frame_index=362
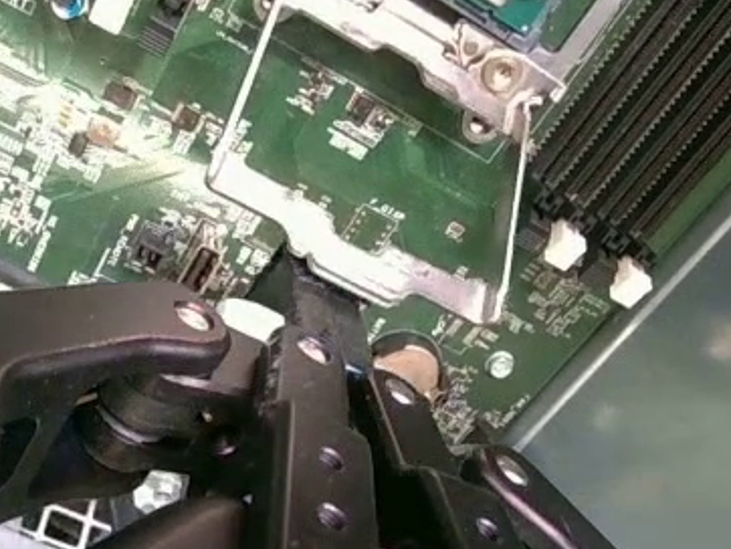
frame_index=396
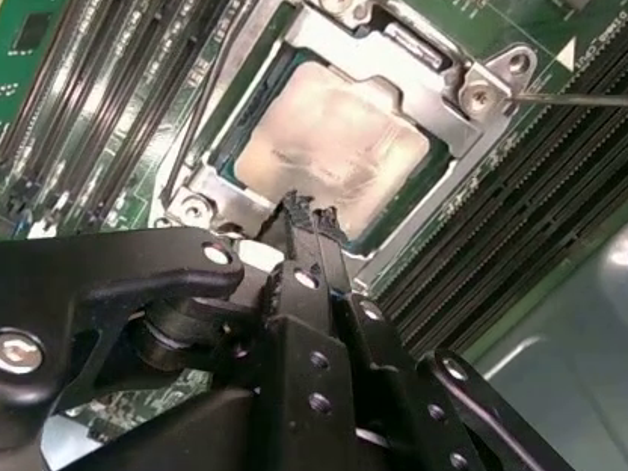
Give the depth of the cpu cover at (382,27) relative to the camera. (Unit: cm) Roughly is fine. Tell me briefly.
About 16 centimeters.
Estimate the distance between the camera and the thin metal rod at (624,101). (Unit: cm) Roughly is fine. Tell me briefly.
Maybe 17 centimeters.
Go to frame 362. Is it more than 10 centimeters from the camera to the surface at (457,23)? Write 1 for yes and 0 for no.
1
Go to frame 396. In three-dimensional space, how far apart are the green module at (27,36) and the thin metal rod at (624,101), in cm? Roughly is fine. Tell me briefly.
Straight line: 15 centimeters.
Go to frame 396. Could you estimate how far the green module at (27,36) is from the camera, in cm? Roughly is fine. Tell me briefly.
Around 14 centimeters.
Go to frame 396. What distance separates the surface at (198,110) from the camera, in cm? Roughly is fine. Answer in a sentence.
It's about 16 centimeters away.
